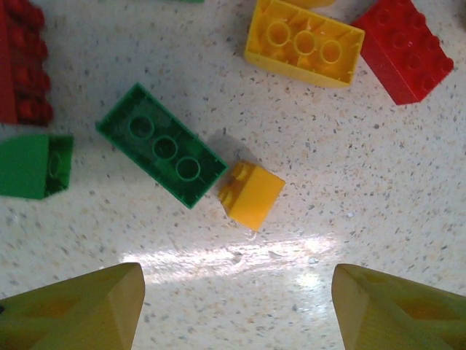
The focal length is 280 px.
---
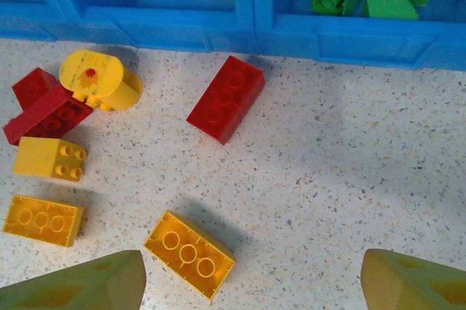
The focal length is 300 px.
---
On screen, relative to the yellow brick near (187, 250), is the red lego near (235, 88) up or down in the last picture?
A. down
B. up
B. up
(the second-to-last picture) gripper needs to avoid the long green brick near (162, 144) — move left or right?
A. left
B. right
B. right
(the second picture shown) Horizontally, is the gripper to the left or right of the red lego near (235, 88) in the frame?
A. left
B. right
B. right
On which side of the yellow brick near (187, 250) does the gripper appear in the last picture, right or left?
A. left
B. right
B. right
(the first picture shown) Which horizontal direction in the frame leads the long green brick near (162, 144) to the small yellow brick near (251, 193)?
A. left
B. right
B. right
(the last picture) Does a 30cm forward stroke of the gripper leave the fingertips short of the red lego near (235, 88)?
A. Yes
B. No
B. No
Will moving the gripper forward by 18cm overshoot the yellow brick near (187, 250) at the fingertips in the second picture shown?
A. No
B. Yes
B. Yes
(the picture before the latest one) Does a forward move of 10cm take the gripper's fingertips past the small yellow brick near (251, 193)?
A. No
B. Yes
B. Yes
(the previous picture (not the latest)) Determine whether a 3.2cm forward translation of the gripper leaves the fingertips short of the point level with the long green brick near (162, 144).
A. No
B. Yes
B. Yes
